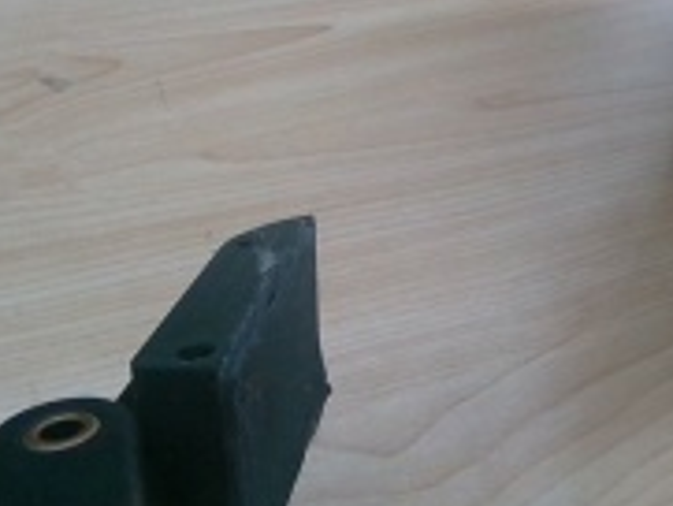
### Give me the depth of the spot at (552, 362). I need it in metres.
0.208 metres.

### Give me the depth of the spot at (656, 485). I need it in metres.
0.187 metres.

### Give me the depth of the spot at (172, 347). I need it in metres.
0.077 metres.

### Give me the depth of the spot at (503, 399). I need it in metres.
0.202 metres.

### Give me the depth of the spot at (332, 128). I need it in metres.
0.262 metres.

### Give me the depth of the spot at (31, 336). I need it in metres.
0.216 metres.

